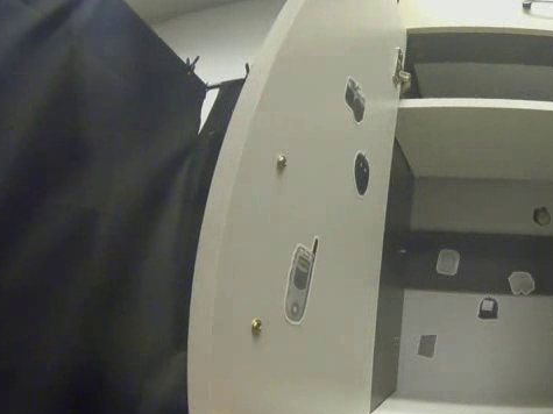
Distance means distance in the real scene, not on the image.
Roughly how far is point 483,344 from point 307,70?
570mm

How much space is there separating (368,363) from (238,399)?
0.217 metres

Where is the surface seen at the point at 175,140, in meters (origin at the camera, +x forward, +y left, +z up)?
(1.039, 0.303, 0.218)

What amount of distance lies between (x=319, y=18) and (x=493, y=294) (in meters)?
0.556

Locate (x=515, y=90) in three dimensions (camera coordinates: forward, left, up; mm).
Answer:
(545, -404, 262)

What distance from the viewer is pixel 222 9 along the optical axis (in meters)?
2.556

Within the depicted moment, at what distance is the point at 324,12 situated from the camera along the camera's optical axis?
0.844 ft

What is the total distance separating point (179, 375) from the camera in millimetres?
871

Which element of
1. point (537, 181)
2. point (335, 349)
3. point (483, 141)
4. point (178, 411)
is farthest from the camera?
point (178, 411)

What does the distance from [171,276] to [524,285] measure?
0.821 m

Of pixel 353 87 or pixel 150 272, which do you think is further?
pixel 150 272

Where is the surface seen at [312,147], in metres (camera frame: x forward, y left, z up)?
(0.251, -0.023, 0.046)

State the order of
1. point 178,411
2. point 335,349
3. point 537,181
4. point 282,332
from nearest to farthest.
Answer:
point 282,332
point 335,349
point 537,181
point 178,411

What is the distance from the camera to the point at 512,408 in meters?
0.404

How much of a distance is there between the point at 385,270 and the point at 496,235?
245mm

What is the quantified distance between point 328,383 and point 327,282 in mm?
91

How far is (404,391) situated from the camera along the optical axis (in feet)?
1.834

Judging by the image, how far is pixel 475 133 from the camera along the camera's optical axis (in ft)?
1.527

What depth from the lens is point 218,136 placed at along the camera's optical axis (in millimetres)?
1148

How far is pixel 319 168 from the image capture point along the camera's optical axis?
261mm

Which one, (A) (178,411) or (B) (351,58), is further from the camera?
(A) (178,411)

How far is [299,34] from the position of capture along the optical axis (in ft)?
0.750

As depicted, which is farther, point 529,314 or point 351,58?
point 529,314
